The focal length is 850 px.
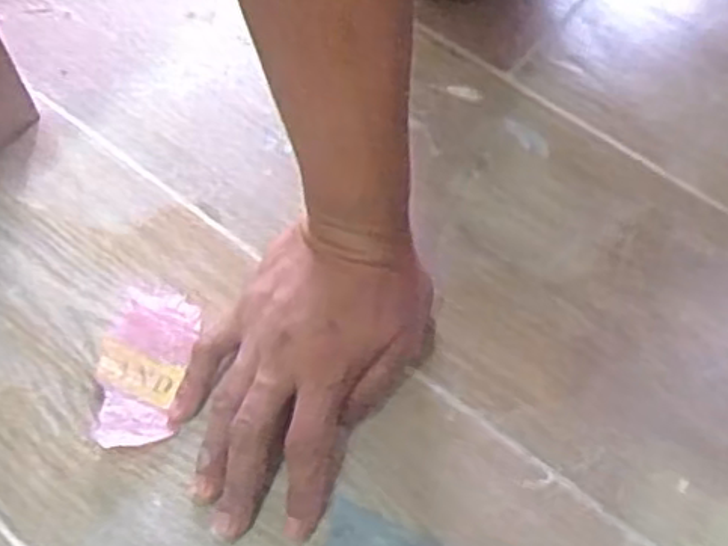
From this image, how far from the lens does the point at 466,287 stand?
48.9 cm

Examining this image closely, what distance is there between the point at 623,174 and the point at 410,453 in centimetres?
22.5

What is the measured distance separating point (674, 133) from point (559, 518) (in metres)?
0.262

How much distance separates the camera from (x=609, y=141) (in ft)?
1.790

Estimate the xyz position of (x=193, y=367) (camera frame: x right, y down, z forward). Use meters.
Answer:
(-0.091, 0.051, 0.444)

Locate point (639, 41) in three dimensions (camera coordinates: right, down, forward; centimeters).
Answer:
(18.5, -15.3, 59.3)

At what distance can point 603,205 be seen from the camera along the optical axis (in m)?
0.521

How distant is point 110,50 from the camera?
1.913 feet

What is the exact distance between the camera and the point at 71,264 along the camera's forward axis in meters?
0.494

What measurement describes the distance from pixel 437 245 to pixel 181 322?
0.511 ft

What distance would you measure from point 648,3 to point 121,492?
474mm

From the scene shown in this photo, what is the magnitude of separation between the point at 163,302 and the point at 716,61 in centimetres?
39.3

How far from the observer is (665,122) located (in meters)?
0.551

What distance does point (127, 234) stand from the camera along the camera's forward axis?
509 mm

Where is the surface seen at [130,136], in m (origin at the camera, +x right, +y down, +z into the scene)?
(-0.149, -0.085, 0.544)

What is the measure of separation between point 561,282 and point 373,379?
133 millimetres

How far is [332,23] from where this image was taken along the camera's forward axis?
362 millimetres

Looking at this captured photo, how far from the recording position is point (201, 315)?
47.5 cm
